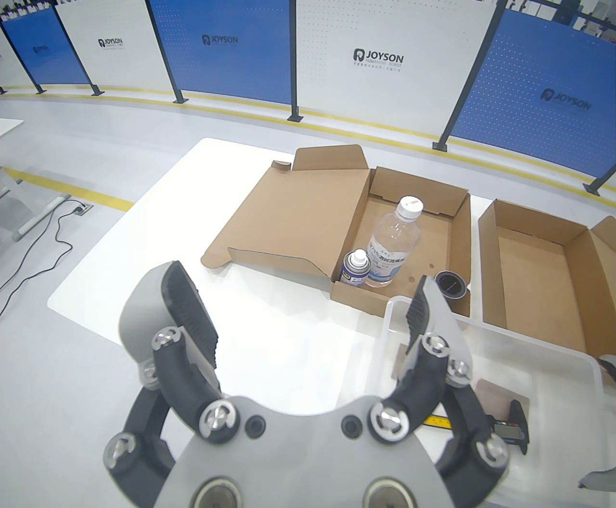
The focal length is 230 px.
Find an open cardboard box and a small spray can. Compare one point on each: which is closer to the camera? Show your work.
Open cardboard box: pixel (288, 211), depth ≈ 49.6 cm
Small spray can: pixel (355, 270), depth ≈ 34.3 cm
Depths: 34.3 < 49.6
Closer to the camera: small spray can
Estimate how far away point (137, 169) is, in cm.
190.7
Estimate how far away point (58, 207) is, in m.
1.67
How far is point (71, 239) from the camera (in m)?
1.50
